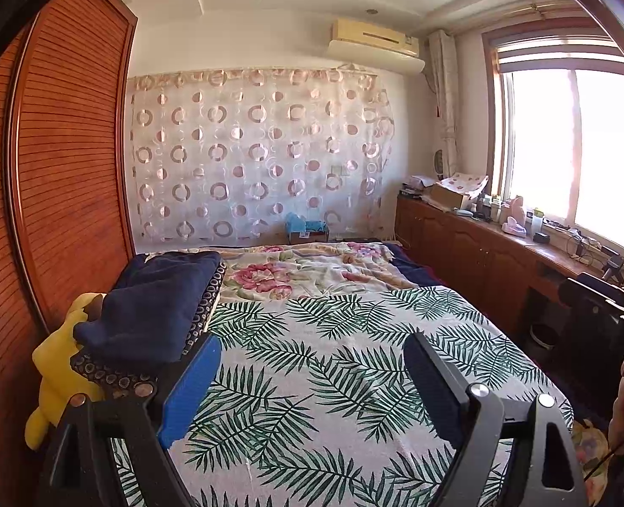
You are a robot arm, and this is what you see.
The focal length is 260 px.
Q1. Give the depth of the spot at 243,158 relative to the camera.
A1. 6.2 feet

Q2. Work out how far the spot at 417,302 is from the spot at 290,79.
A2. 6.5 feet

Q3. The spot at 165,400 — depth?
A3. 0.2 feet

